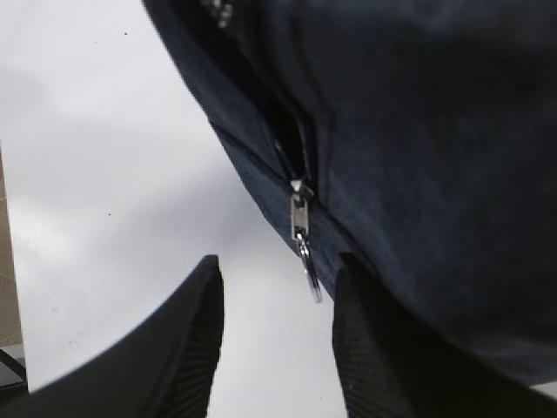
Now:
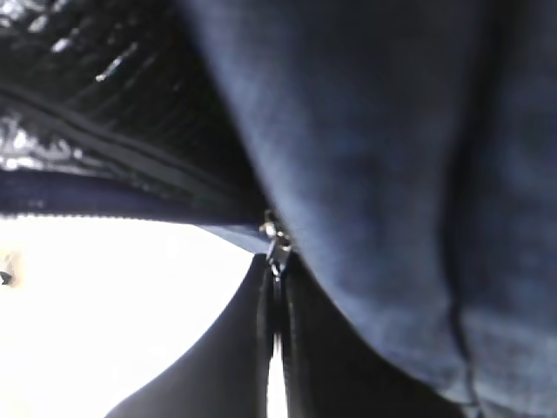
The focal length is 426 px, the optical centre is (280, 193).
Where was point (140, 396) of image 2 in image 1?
on the gripper
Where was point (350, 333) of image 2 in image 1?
on the gripper
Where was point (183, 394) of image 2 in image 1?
on the gripper
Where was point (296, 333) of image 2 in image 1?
on the gripper
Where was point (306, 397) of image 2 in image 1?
on the gripper
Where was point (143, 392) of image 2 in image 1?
on the gripper
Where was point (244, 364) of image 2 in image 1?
on the gripper
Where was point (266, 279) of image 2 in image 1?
on the gripper
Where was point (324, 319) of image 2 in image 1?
on the gripper
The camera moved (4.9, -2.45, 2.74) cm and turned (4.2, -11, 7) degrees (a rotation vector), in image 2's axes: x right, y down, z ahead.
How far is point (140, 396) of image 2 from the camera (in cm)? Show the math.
In image 1: it moves with the camera, so can't triangulate
Depth ≈ 6.0 cm
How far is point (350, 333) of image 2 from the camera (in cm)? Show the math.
In image 1: it moves with the camera, so can't triangulate
Depth ≈ 8.0 cm
